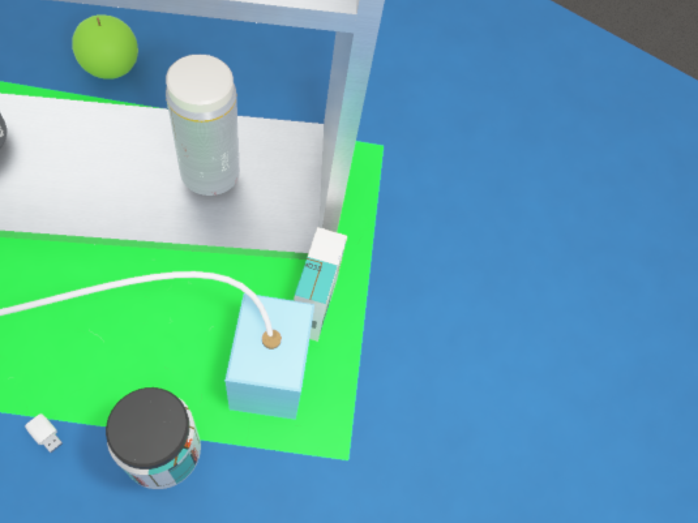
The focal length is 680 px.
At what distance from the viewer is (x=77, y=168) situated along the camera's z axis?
2.343ft

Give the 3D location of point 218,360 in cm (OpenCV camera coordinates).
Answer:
(-12.6, 9.6, 65.2)

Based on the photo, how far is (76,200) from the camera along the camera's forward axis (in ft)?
2.287

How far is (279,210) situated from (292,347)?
0.199 meters

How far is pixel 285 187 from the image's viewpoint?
734 millimetres

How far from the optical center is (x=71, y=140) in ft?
2.393

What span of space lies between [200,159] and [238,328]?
7.19 inches

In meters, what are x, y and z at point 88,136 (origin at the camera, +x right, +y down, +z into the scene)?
(-0.282, -0.135, 0.734)

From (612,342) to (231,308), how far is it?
1.310 feet

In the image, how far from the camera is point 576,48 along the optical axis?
2.981ft

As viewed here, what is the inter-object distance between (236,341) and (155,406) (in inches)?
3.23

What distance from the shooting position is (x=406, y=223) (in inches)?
29.51

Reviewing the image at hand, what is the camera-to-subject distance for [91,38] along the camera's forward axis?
2.424ft

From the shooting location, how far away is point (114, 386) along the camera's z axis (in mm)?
629

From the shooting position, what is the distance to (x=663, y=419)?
2.227ft

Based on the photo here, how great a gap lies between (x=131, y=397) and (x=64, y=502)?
132 mm

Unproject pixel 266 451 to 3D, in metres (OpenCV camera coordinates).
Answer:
(-0.075, 0.174, 0.618)
